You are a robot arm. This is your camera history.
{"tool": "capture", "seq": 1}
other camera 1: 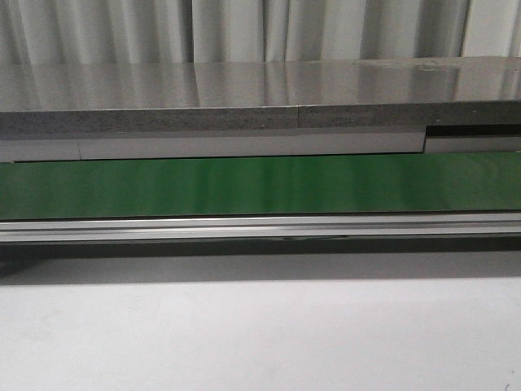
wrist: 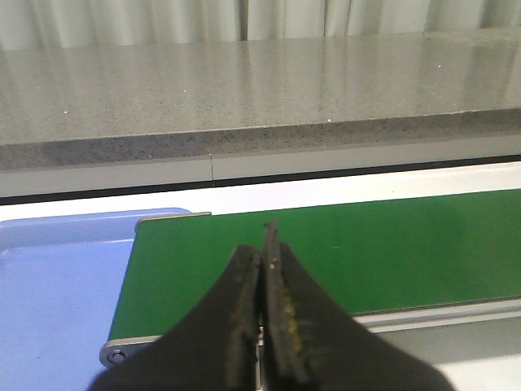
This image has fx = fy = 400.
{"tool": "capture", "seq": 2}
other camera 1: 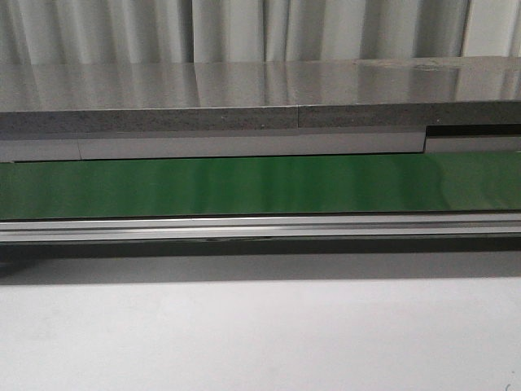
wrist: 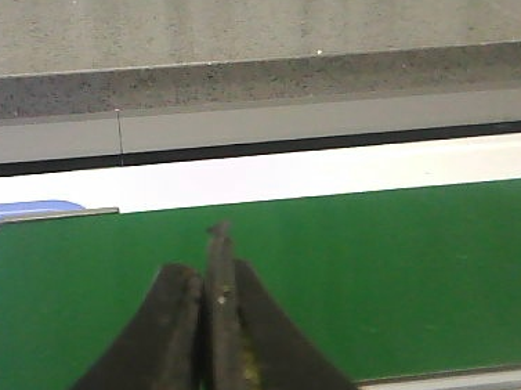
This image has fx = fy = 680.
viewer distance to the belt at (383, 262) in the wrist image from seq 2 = 393mm.
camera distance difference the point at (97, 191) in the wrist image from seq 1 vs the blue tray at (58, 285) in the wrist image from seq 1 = 168mm.
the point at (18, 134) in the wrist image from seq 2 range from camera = 577mm.
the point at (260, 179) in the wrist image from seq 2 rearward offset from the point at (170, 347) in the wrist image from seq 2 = 503mm.
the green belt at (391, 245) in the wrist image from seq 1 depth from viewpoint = 379mm.
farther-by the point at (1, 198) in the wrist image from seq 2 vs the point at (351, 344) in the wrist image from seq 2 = 215mm.
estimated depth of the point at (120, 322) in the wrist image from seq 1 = 310mm.
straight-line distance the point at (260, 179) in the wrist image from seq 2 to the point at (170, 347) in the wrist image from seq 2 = 504mm.
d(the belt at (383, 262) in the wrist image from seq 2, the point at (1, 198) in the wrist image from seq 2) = 330mm.
